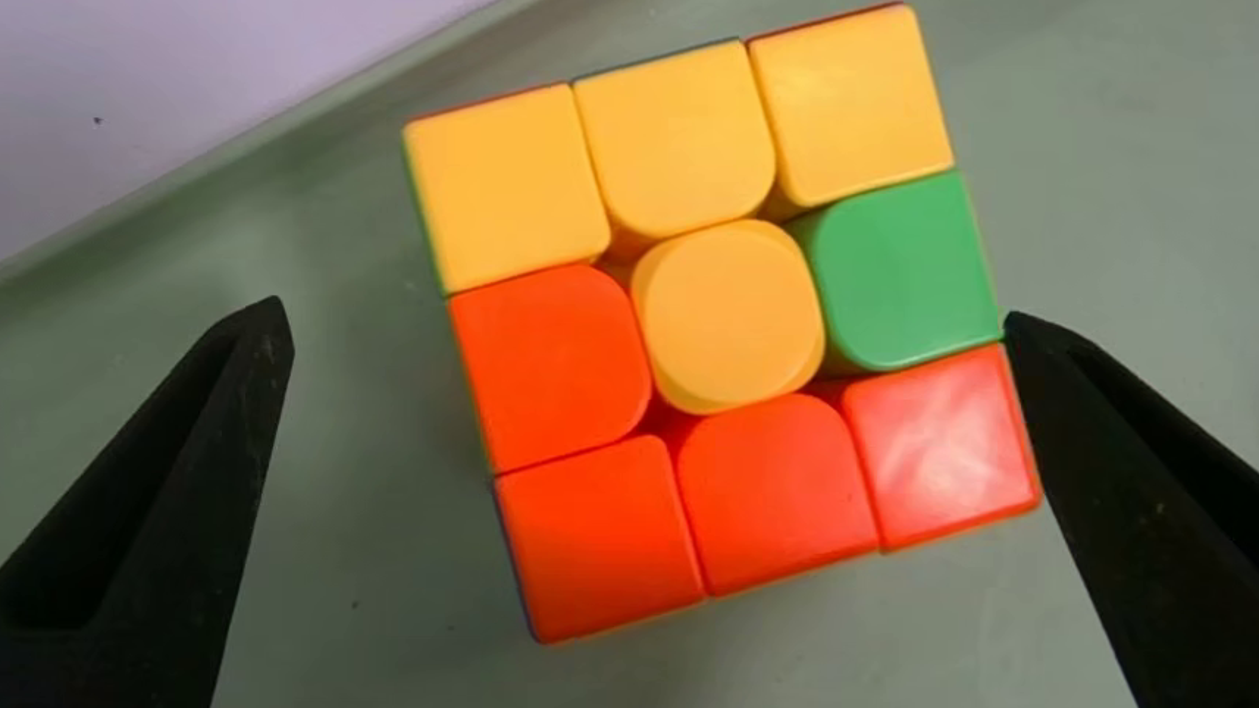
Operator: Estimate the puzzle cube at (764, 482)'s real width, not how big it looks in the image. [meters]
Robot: Looks like 0.055 meters.
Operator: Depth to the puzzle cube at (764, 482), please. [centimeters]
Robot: 9.8 centimeters, roughly.
